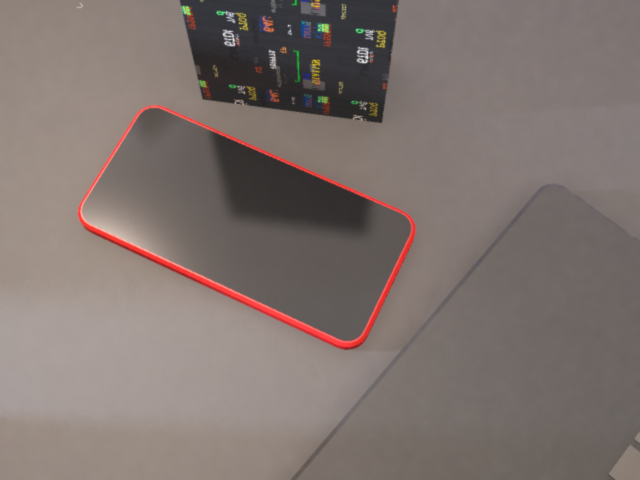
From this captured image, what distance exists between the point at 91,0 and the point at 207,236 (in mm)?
152

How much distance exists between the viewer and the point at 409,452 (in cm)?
38.7

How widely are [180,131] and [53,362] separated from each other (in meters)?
0.123

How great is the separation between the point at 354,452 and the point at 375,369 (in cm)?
4.1

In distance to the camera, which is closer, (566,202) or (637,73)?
(566,202)

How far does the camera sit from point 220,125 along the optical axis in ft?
1.499

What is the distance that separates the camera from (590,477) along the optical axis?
383mm

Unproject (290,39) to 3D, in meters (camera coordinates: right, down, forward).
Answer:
(-0.013, -0.087, 0.400)

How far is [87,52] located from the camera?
1.549 ft

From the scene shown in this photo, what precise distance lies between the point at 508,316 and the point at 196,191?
6.07 inches

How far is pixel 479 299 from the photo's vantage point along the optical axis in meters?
0.411

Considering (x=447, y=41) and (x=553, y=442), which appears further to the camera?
(x=447, y=41)

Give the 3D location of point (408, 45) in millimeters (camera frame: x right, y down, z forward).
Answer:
(45, -100, 474)

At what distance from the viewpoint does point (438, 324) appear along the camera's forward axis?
0.407 m

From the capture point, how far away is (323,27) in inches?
15.29

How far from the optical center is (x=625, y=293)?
1.353 ft

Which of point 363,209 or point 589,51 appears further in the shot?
point 589,51
